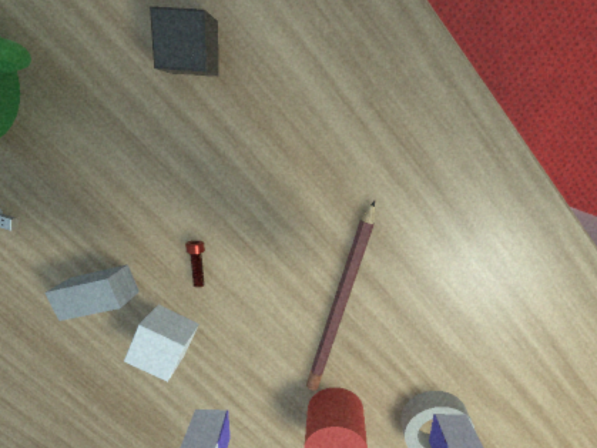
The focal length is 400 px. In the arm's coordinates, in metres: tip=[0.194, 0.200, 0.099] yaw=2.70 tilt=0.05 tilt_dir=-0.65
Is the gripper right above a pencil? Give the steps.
Pencil: at (342, 297)
Spot straight below the gripper: (331, 299)
Offset right in the picture ≈ 0.007 m
Offset up in the picture ≈ 0.006 m
Picture right, in the arm's axes = (cos(yaw), sin(yaw)) = (cos(2.70), sin(2.70)) = (-0.904, 0.427)
Picture up, in the arm's axes = (-sin(yaw), cos(yaw)) = (-0.427, -0.904)
Move = offset right × picture right + offset up × picture up = 0.007 × (-0.904, 0.427) + 0.006 × (-0.427, -0.904) = (-0.009, -0.002) m
Target = tip + move = (0.194, 0.200) + (-0.009, -0.002) = (0.185, 0.198) m
Length of the move = √((-0.009)² + (-0.002)²) = 0.009 m
Lined up (within 0.02 m)? 0.009 < 0.02, so yes
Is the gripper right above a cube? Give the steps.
Cube: at (161, 343)
Spot straight below the gripper: (331, 299)
Offset right in the picture ≈ -0.112 m
Offset up in the picture ≈ -0.022 m
Picture right, in the arm's axes = (cos(yaw), sin(yaw)) = (cos(2.70), sin(2.70)) = (-0.904, 0.427)
Picture up, in the arm's axes = (-sin(yaw), cos(yaw)) = (-0.427, -0.904)
Move = offset right × picture right + offset up × picture up = -0.112 × (-0.904, 0.427) + (-0.022) × (-0.427, -0.904) = (0.111, -0.028) m
Target = tip + move = (0.194, 0.200) + (0.111, -0.028) = (0.305, 0.172) m
Length of the move = √(0.111² + (-0.028)²) = 0.114 m
Lined up (within 0.02 m)? 0.114 ≥ 0.02, so no
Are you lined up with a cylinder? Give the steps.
Cylinder: at (335, 433)
Spot straight below the gripper: (331, 299)
Offset right in the picture ≈ 0.005 m
Offset up in the picture ≈ -0.079 m
Picture right, in the arm's axes = (cos(yaw), sin(yaw)) = (cos(2.70), sin(2.70)) = (-0.904, 0.427)
Picture up, in the arm's axes = (-sin(yaw), cos(yaw)) = (-0.427, -0.904)
Move = offset right × picture right + offset up × picture up = 0.005 × (-0.904, 0.427) + (-0.079) × (-0.427, -0.904) = (0.029, 0.074) m
Target = tip + move = (0.194, 0.200) + (0.029, 0.074) = (0.223, 0.274) m
Length of the move = √(0.029² + 0.074²) = 0.079 m
Lined up (within 0.02 m)? 0.079 ≥ 0.02, so no
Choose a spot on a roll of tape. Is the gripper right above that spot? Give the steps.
Roll of tape: at (422, 413)
Spot straight below the gripper: (331, 299)
Offset right in the picture ≈ 0.068 m
Offset up in the picture ≈ -0.078 m
Picture right, in the arm's axes = (cos(yaw), sin(yaw)) = (cos(2.70), sin(2.70)) = (-0.904, 0.427)
Picture up, in the arm's axes = (-sin(yaw), cos(yaw)) = (-0.427, -0.904)
Move = offset right × picture right + offset up × picture up = 0.068 × (-0.904, 0.427) + (-0.078) × (-0.427, -0.904) = (-0.028, 0.100) m
Target = tip + move = (0.194, 0.200) + (-0.028, 0.100) = (0.166, 0.300) m
Length of the move = √((-0.028)² + 0.100²) = 0.104 m
Lined up (within 0.02 m)? 0.104 ≥ 0.02, so no
